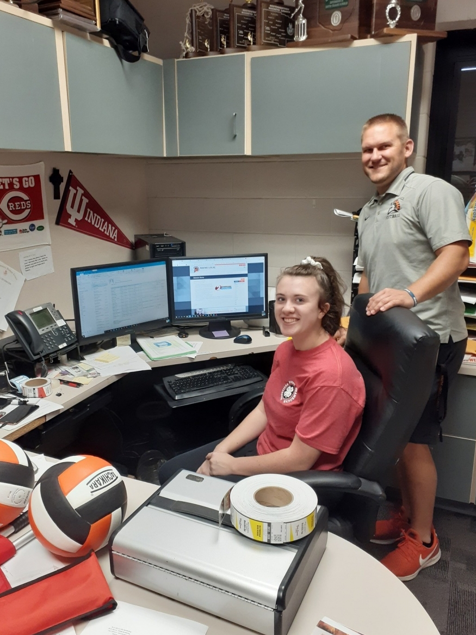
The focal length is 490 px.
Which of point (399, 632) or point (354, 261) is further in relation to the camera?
point (354, 261)

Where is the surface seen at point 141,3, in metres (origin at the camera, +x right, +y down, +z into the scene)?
(-0.57, -1.84, 2.88)

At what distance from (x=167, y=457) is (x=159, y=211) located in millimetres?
1558

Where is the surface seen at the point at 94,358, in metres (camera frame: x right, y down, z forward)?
(-0.64, 0.18, 2.20)

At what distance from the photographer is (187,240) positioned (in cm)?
316

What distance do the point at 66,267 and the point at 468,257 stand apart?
1.92 m

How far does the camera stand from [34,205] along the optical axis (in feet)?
7.73

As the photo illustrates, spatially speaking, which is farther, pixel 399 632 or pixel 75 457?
pixel 75 457

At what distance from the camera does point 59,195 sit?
250 centimetres

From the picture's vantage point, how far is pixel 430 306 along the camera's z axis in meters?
1.88

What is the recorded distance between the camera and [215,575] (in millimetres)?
848

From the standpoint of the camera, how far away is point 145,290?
2416 mm

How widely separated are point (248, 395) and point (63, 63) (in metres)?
1.53

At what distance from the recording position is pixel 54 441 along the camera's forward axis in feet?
7.45

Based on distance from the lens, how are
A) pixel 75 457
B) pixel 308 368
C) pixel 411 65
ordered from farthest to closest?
pixel 411 65
pixel 308 368
pixel 75 457

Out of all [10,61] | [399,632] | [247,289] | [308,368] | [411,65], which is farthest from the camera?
[247,289]

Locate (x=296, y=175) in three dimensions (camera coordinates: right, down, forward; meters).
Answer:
(0.33, -0.81, 2.80)

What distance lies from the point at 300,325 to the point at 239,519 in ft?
2.38

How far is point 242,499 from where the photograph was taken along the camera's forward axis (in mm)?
956

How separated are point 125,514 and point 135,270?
1455 mm

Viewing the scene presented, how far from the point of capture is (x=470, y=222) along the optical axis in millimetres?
2312

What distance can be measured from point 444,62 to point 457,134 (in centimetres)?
37

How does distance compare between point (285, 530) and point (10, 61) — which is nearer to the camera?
point (285, 530)
